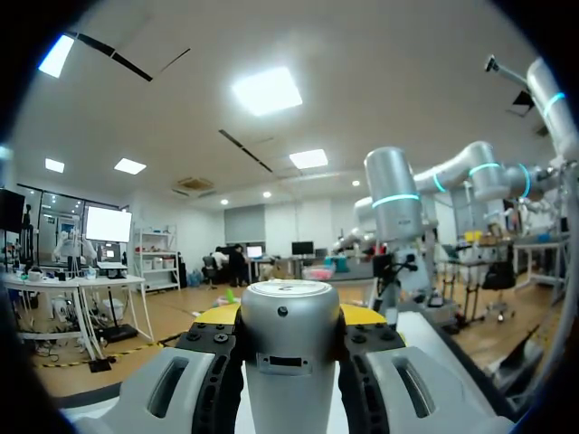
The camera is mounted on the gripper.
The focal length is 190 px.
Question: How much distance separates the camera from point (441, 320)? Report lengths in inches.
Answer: 52.7 inches.

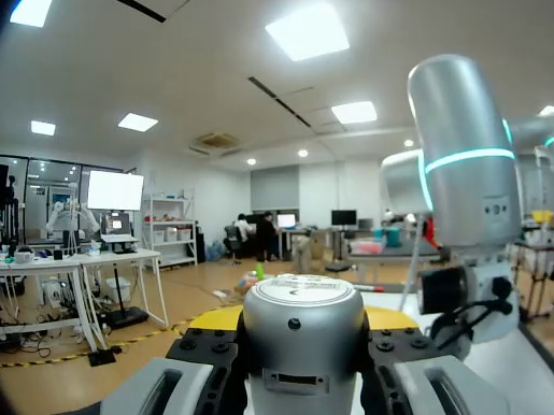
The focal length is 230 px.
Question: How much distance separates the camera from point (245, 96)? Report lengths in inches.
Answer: 107.9 inches.

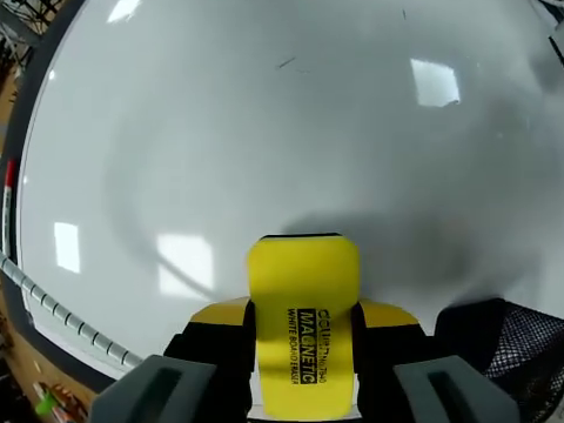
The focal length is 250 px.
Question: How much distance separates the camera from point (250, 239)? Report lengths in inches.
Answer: 6.0 inches.

